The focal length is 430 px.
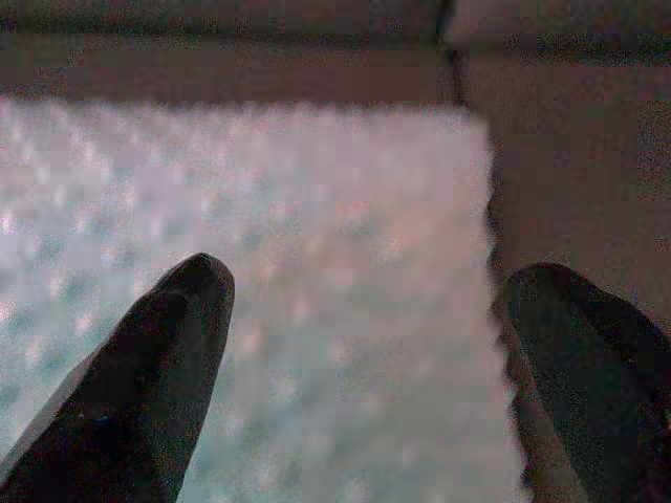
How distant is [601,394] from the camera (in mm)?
72

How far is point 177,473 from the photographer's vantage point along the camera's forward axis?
7.3 cm

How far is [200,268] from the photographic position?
0.091 meters

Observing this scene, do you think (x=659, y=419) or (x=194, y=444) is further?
(x=194, y=444)

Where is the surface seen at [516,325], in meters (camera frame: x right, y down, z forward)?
(0.044, 0.019, 0.103)

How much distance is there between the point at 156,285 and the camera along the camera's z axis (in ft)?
0.274

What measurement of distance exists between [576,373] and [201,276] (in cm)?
7.6

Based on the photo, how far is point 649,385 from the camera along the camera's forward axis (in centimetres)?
6.2

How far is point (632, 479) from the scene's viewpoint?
0.064 metres

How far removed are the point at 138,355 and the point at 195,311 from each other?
1.6 cm

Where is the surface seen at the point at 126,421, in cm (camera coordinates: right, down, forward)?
(-2.8, 2.4, 5.7)

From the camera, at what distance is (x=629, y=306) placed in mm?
76

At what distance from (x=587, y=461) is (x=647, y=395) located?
0.020 metres

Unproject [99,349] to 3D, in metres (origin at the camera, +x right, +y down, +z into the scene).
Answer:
(-0.039, 0.017, 0.069)

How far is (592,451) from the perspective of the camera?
0.241 ft

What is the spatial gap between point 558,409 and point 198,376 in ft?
0.229

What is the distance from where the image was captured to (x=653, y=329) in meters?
0.071

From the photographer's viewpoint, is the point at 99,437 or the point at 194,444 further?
the point at 194,444
